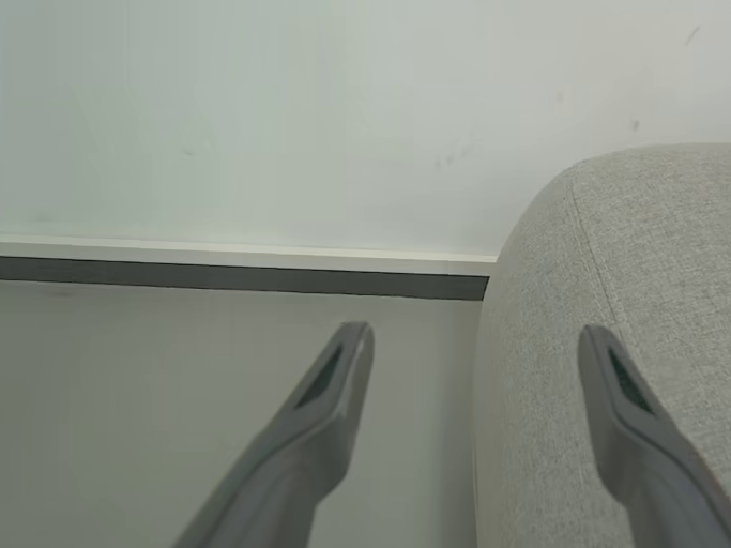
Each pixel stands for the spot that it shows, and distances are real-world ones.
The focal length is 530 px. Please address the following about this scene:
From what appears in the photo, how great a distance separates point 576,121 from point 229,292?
1.541 feet

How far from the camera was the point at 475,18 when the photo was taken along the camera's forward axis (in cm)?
48.4

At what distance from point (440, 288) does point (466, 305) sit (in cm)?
4.1

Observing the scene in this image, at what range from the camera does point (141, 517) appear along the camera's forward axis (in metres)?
0.48

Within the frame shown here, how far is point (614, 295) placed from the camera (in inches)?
8.15

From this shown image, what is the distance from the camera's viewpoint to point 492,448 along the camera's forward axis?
0.26m

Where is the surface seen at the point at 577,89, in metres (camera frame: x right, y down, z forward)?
(0.210, -0.187, 0.504)

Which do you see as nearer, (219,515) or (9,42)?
(219,515)

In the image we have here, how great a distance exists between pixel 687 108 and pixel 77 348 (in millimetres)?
708

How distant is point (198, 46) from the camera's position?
0.54 metres

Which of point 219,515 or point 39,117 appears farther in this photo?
point 39,117

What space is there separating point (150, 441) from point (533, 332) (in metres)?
0.43

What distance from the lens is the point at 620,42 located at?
470 mm

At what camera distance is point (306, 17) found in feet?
1.67

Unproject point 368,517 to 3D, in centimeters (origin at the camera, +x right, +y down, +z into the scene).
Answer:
(0.1, 21.8, 46.6)

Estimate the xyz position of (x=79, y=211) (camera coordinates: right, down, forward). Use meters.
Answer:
(-0.321, -0.070, 0.680)

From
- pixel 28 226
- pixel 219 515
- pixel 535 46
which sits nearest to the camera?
pixel 219 515

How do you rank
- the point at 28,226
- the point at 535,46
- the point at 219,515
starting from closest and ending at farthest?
the point at 219,515
the point at 535,46
the point at 28,226

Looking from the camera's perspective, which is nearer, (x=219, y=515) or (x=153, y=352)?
(x=219, y=515)

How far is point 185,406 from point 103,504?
114mm

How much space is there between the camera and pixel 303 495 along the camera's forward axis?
0.260 ft

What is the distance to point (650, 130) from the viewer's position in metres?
0.52

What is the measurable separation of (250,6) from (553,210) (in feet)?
1.20
